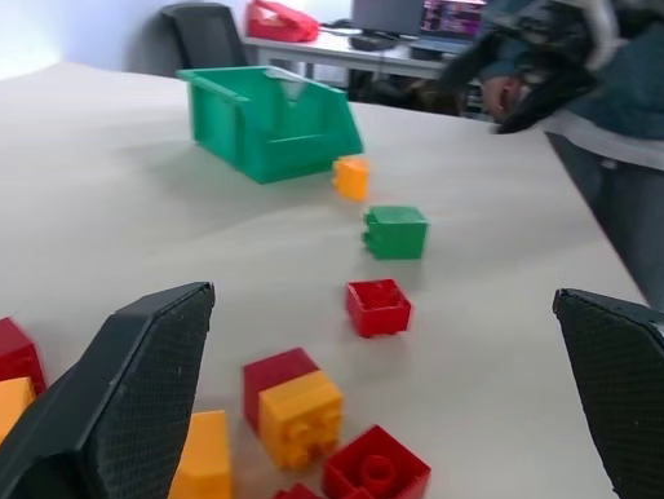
From this vantage point, how far off is the spot at pixel (362,442)? [inches] Return JSON.
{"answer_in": 7.3}
Check whether the spot at pixel (36,353) lies at a greater depth than the person at (659,140). Return JSON.
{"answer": false}
When you look at this photo, can you tell me which of the two, the spot at pixel (655,173) or the spot at pixel (240,225), is positioned farther away from the camera that took it? Return JSON.
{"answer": "spot at pixel (655,173)"}
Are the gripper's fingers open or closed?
The gripper's fingers are open.
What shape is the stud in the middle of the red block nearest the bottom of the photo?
round, like a short cylinder
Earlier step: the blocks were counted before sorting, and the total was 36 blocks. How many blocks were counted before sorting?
36 blocks were counted before sorting.
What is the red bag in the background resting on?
a desk
